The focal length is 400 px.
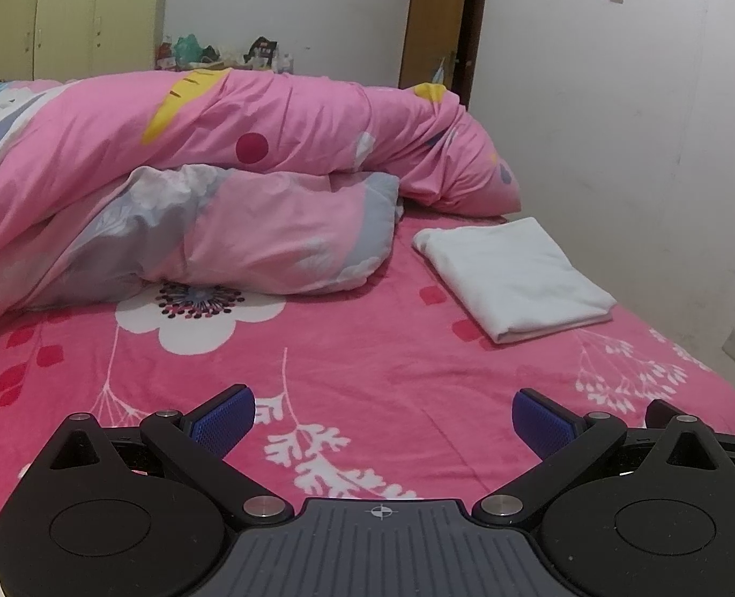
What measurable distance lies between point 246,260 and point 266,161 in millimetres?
153

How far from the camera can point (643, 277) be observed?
3.798 feet

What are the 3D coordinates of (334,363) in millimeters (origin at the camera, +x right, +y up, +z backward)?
(-36, -70, -429)

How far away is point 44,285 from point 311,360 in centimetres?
38.1

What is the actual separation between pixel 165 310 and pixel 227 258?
11.2cm

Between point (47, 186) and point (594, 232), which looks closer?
point (47, 186)

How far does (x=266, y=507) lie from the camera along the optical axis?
57 millimetres

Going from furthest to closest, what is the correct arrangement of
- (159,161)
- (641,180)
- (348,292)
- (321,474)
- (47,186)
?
1. (641,180)
2. (348,292)
3. (159,161)
4. (47,186)
5. (321,474)

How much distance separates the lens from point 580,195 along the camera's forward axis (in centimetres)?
138.2

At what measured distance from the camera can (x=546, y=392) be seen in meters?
0.41

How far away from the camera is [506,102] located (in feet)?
5.46

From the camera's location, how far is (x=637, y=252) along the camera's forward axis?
46.07 inches

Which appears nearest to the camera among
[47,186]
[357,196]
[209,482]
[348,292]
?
[209,482]

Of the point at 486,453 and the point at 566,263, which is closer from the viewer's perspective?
the point at 486,453

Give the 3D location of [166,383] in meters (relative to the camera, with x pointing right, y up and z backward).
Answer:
(-0.207, -0.088, -0.369)

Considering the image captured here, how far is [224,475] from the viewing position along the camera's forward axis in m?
0.06

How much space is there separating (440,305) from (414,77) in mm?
2235

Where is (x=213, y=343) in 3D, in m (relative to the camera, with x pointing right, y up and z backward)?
(-0.177, -0.052, -0.434)

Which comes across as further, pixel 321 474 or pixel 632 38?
pixel 632 38

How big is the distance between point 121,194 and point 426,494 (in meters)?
0.47

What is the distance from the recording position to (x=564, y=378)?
0.42 m

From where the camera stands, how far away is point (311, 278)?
0.51m

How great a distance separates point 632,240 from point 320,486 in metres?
1.36
